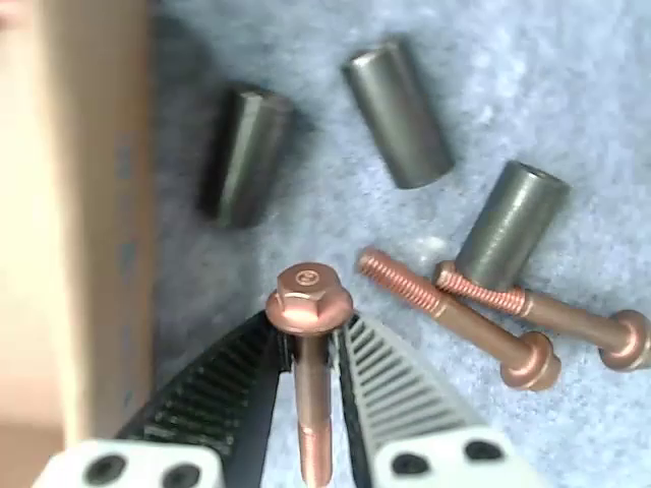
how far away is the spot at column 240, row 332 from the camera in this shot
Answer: about 11.3 centimeters
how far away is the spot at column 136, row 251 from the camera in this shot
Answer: about 11.8 centimeters
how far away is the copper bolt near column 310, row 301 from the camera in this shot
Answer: about 11.1 centimeters
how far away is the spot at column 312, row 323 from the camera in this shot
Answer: about 11.1 centimeters
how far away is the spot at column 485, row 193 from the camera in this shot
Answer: about 13.3 centimeters
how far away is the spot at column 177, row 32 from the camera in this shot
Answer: about 11.2 centimeters
